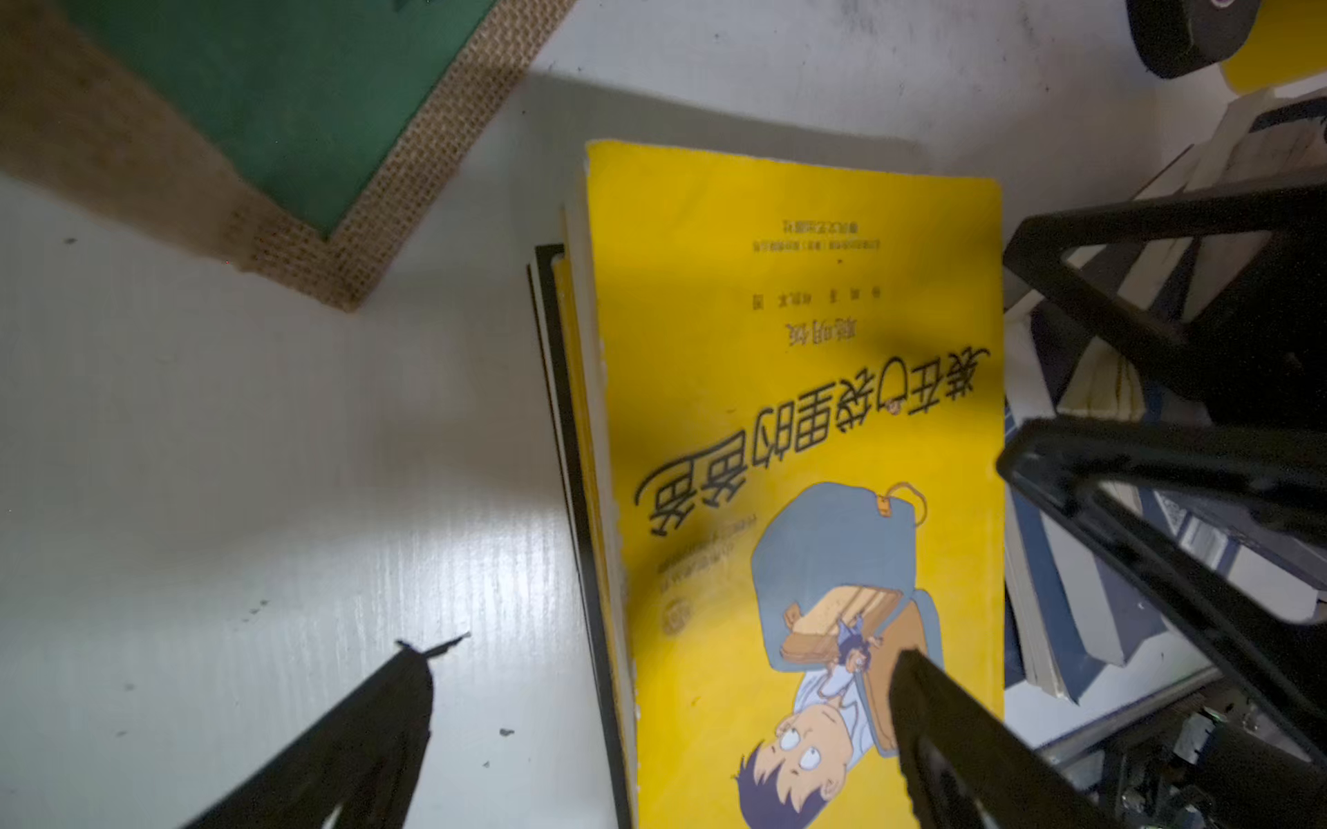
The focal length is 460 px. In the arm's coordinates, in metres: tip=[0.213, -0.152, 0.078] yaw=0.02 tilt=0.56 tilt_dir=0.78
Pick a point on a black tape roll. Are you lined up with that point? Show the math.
Black tape roll: pixel (1186, 32)
Spot straight below the gripper: (629, 628)
Error right in the image ≈ 0.291 m
Error up in the image ≈ 0.209 m
Image right, in the arm's axes = (cos(yaw), sin(yaw)) = (cos(0.02), sin(0.02)) = (1.000, 0.020)
Image up, in the arm's axes = (-sin(yaw), cos(yaw)) = (-0.020, 1.000)
Move = error right × image right + error up × image up = 0.291 × (1.000, 0.020) + 0.209 × (-0.020, 1.000) = (0.287, 0.215) m
Target = tip + move = (0.213, -0.152) + (0.287, 0.215) = (0.500, 0.063) m
Length of the move = √(0.287² + 0.215²) = 0.359 m
Lined up (within 0.02 m)? 0.359 ≥ 0.02, so no
